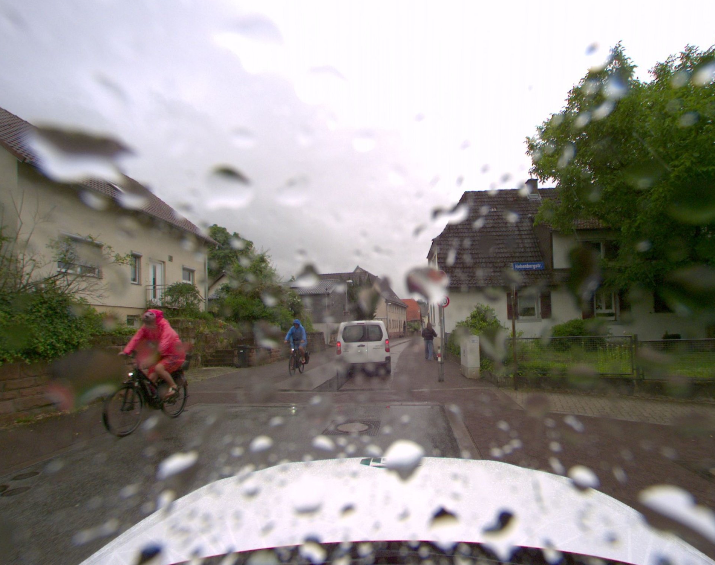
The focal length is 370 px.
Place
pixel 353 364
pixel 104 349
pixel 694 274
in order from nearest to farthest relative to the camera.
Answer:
pixel 104 349 < pixel 353 364 < pixel 694 274

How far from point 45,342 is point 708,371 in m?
13.4

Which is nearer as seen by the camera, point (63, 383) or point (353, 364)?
point (63, 383)

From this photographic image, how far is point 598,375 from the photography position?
7064 mm

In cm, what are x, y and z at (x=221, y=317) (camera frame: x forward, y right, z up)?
(2105, -749, -202)

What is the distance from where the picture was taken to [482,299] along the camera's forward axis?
17.2m

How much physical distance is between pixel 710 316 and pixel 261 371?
1992cm

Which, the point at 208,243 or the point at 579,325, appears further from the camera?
the point at 208,243

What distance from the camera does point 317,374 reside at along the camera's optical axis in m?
11.4

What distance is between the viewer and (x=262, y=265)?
28204mm

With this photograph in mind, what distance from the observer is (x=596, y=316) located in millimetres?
16256

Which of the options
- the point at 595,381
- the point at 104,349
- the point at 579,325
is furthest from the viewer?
the point at 579,325

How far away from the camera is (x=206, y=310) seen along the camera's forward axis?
757 inches

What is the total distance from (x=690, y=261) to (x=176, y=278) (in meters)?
22.5

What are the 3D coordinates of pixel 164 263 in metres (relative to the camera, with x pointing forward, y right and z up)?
(18.15, -8.99, 0.78)

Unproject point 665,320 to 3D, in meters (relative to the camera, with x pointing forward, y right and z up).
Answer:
(15.84, 14.38, -1.75)

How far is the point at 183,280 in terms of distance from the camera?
19675 mm

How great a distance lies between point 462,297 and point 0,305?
15.4 metres

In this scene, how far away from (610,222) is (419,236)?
9.44 metres

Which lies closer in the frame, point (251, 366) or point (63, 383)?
point (63, 383)

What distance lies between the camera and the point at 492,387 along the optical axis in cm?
742

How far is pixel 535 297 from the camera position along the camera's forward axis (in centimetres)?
1706

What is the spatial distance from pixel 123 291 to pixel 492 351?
1437cm
